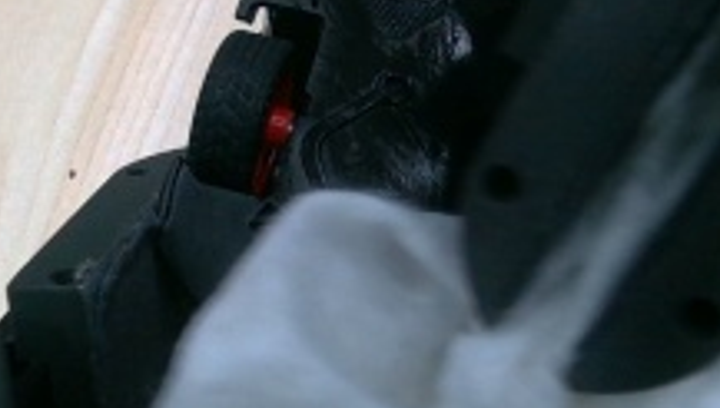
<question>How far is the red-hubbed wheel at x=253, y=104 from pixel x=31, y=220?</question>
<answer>around 7.1 centimetres</answer>
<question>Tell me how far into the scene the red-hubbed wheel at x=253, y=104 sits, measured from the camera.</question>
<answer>around 7.9 centimetres</answer>
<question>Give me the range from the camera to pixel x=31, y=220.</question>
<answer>around 13.0 centimetres</answer>
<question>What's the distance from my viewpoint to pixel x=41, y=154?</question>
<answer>around 13.5 centimetres</answer>
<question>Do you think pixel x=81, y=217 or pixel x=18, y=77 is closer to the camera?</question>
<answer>pixel x=81, y=217</answer>
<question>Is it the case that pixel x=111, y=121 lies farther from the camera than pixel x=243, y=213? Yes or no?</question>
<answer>yes</answer>
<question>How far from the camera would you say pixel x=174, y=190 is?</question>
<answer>around 8.1 centimetres</answer>
